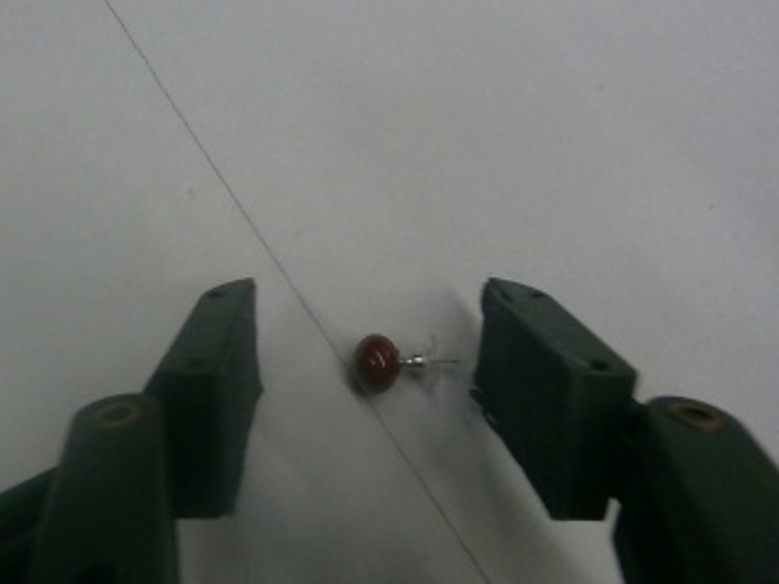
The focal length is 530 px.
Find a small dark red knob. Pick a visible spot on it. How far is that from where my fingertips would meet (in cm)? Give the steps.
Where the fingertips would meet: at (364, 322), depth ≈ 11.2 cm
Small dark red knob: at (378, 363), depth ≈ 10.2 cm
Forward = object depth - fingertip depth = 10.2 - 11.2 = -1.0 cm
Right of the fingertips ≈ 0.2 cm
Down from the fingertips ≈ 0.7 cm
Total distance = √(forward² + right² + down²) = √((-1.0)² + 0.2² + 0.7²) = 1.2 cm
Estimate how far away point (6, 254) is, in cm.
11.7
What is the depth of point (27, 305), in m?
0.113
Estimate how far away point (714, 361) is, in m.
0.109
